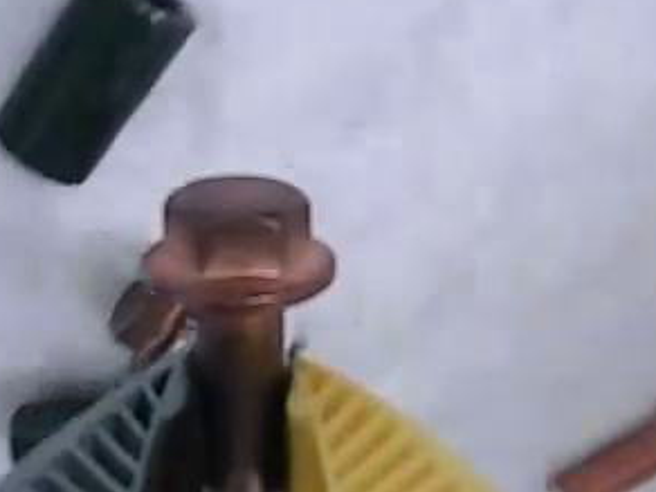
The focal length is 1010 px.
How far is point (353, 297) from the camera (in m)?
0.189
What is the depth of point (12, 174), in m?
0.180
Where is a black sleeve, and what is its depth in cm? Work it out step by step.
Location: (95, 66)
Endpoints: (40, 38), (139, 104)
Apparent size = √((139 - 40)² + (104 - 38)²) = 119 px
Actual size ≈ 1.8 cm
Depth = focal length × actual size / apparent size = 1010 × 1.8 / 119 = 15.3 cm
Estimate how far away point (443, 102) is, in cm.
17.2
